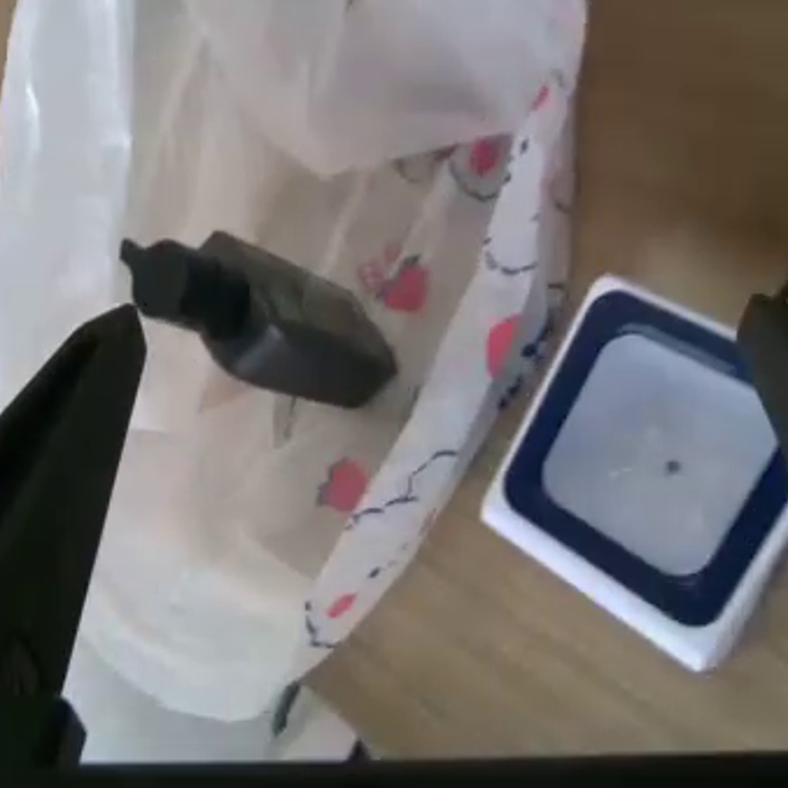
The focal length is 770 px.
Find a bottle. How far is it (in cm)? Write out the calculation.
Location: (276, 320)
Endpoints: (229, 373), (282, 259)
Size in the image = √((282 - 229)² + (373 - 259)²) = 126 px
Physical size ≈ 5.6 cm
Depth = focal length × physical size / size in the image = 770 × 5.6 / 126 = 34.2 cm
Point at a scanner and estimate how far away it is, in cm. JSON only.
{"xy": [658, 474], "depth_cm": 25.6}
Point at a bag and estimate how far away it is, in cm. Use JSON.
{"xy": [101, 227], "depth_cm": 28.0}
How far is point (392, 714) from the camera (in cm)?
35.0
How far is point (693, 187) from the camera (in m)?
0.337
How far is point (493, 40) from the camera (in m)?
0.332
